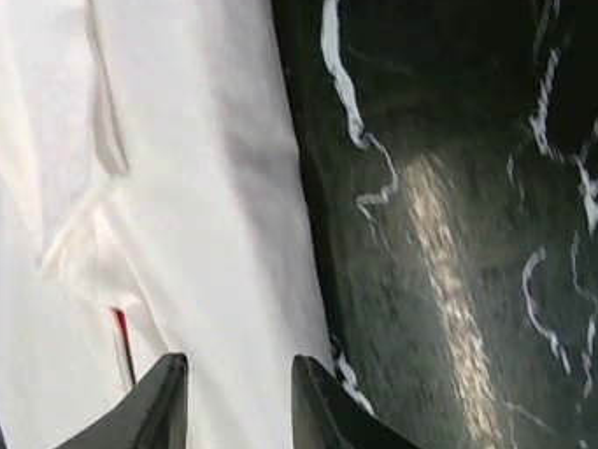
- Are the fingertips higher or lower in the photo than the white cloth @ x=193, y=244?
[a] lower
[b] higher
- [a] lower
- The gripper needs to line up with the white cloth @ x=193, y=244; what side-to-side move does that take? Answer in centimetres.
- 1.8 centimetres left
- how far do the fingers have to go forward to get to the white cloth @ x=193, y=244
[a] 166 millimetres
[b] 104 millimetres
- [b] 104 millimetres
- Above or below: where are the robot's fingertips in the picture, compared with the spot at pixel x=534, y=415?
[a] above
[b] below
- [a] above
